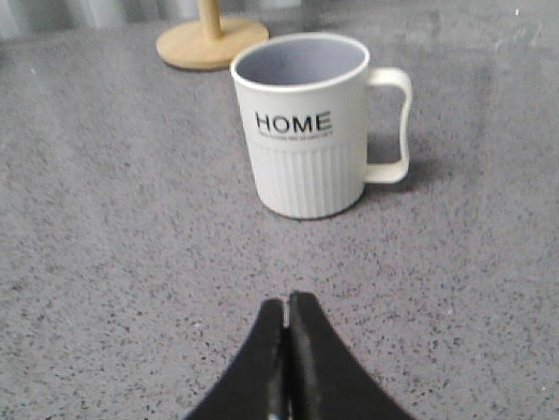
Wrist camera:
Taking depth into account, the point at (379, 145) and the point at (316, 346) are 31 centimetres apart.
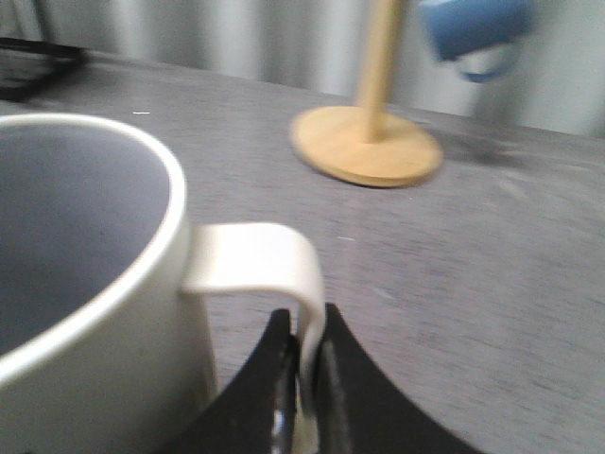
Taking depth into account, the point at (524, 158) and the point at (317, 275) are 38 centimetres apart.
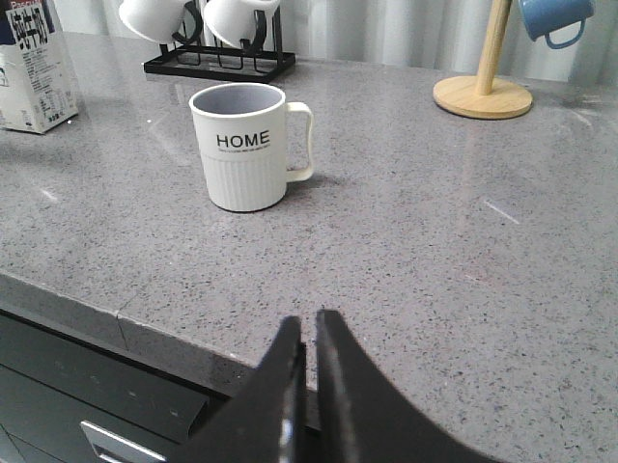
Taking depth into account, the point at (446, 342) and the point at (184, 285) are 18 centimetres apart.
